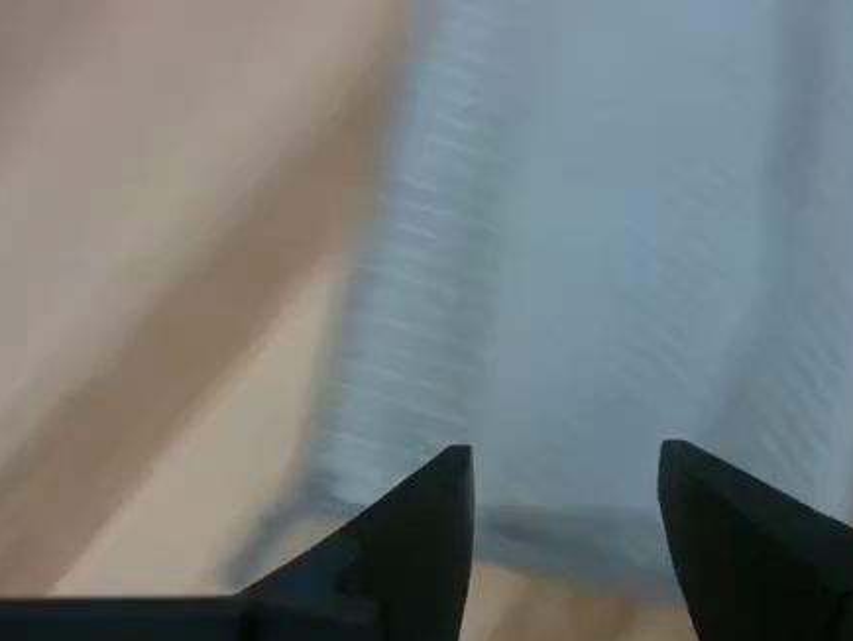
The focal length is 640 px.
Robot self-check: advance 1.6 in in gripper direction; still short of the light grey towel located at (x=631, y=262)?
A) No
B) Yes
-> B) Yes
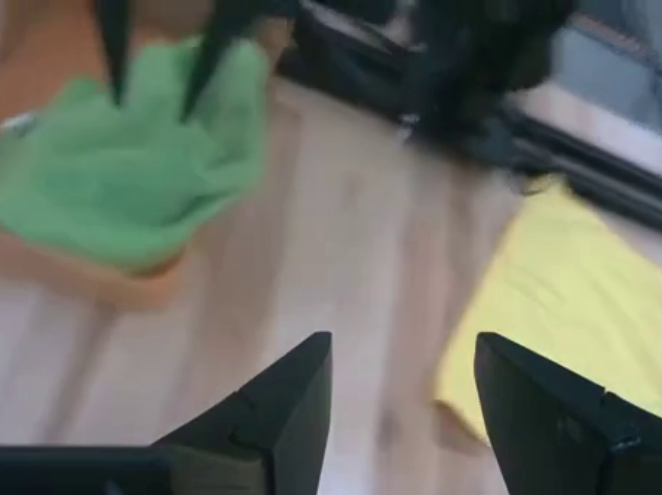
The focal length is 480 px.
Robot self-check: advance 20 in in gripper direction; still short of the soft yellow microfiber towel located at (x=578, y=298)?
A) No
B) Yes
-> A) No
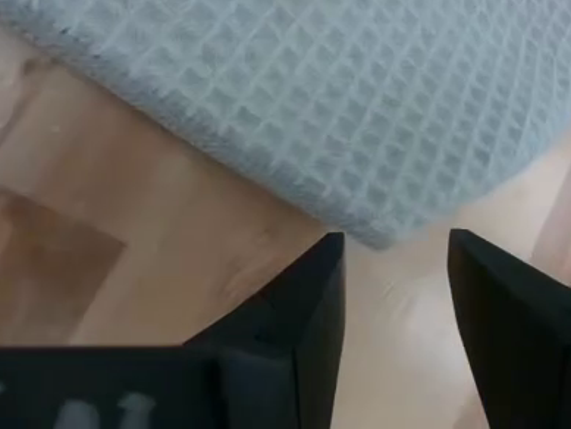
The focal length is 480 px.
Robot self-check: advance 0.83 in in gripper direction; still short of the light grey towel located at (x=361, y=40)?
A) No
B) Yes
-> B) Yes
